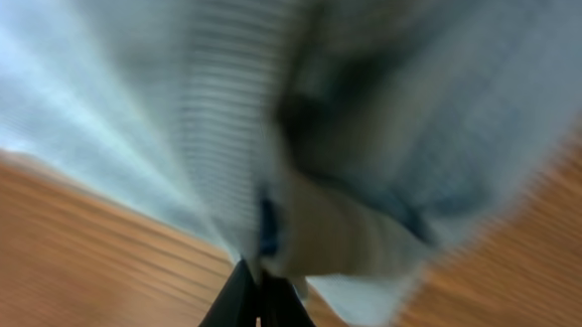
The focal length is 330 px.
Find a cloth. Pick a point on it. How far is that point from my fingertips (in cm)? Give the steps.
Where the fingertips would meet: pixel (256, 278), depth ≈ 9.5 cm
Cloth: pixel (361, 101), depth ≈ 10.2 cm
Ahead = object depth - fingertip depth = 10.2 - 9.5 = 0.7 cm
Right of the fingertips ≈ 3.3 cm
Down from the fingertips ≈ -5.3 cm
Total distance = √(ahead² + right² + down²) = √(0.7² + 3.3² + (-5.3)²) = 6.3 cm
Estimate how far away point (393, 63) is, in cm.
9.5
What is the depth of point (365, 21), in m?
0.090
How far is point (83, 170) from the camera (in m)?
0.137
